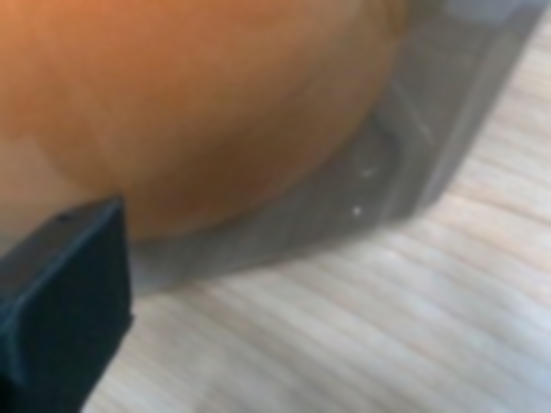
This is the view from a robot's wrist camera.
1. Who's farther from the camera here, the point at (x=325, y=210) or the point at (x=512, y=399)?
the point at (x=325, y=210)
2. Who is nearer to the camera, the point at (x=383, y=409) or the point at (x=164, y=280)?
the point at (x=383, y=409)
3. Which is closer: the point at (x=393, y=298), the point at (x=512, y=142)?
the point at (x=393, y=298)
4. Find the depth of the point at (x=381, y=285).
about 143 mm
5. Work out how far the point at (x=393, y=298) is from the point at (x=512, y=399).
about 36 mm
